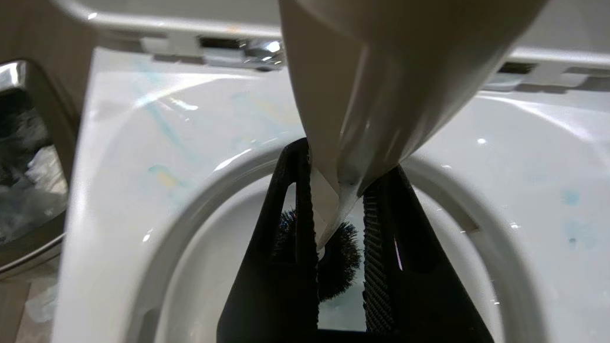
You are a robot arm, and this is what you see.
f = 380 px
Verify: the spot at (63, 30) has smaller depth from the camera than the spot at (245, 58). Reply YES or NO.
NO
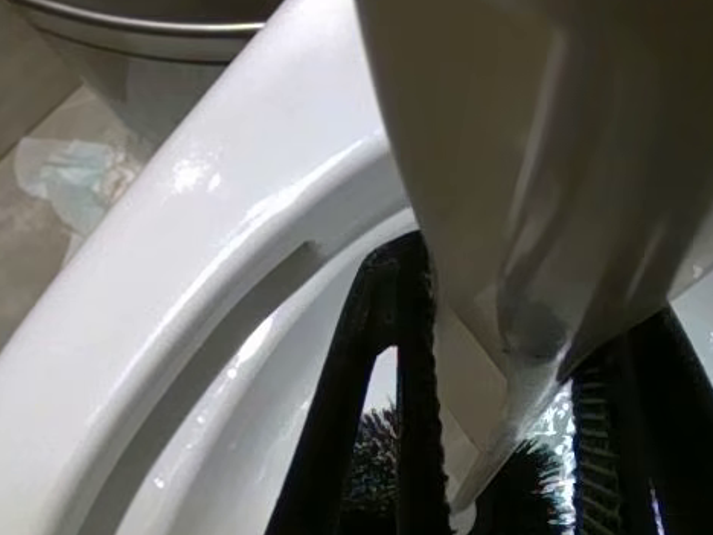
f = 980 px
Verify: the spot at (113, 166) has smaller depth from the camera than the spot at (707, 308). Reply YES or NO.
NO
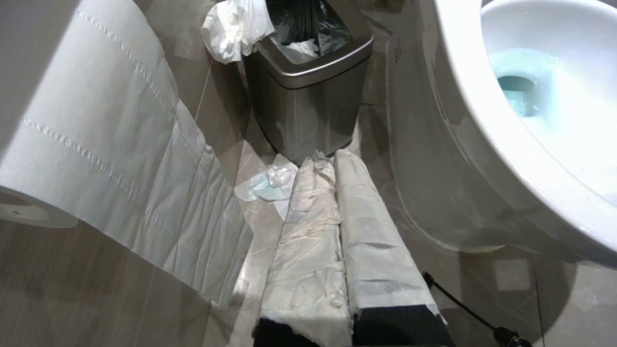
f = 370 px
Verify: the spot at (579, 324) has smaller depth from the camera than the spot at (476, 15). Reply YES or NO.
NO
